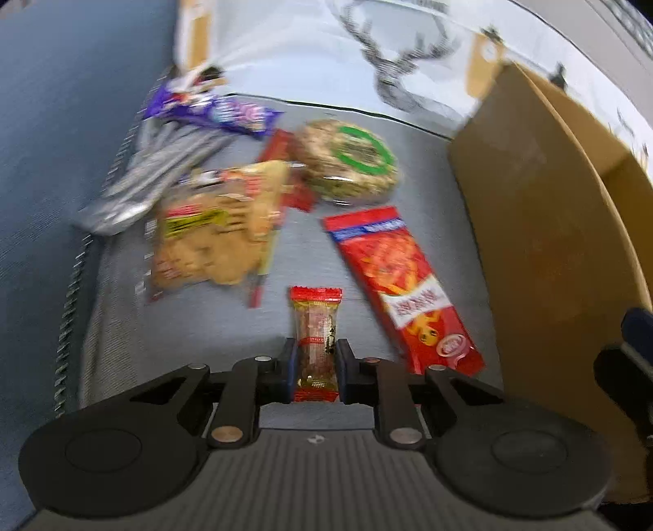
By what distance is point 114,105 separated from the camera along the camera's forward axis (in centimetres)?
15.3

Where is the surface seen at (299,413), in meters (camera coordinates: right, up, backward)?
(-0.010, -0.080, -0.160)

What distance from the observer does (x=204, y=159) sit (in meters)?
0.208

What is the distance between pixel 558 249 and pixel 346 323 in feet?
0.498

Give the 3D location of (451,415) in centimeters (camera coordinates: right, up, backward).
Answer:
(3.4, -3.6, -6.6)

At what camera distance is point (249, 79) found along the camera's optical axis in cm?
29.6

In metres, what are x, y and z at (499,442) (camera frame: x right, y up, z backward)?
(0.041, -0.038, -0.051)

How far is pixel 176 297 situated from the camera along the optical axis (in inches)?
6.97

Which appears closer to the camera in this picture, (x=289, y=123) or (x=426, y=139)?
(x=289, y=123)

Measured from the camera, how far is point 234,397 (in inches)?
2.92

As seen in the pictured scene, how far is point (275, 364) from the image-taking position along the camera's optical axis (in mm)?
104

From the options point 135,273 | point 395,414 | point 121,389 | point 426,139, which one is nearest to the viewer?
point 395,414

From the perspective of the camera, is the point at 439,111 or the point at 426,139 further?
the point at 439,111

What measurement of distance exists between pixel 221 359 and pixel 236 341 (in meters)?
0.015

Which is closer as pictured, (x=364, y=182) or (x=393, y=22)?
(x=364, y=182)

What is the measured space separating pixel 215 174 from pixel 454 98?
37.0cm

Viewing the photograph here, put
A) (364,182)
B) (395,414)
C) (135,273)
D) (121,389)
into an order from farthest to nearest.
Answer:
(364,182)
(135,273)
(121,389)
(395,414)

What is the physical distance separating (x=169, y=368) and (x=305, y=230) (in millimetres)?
130

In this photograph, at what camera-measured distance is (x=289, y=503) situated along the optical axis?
4.2cm

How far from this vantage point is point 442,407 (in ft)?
0.239

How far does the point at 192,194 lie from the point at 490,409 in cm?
16.8

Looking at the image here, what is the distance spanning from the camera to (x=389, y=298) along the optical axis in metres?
0.193

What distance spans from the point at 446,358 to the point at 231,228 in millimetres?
158
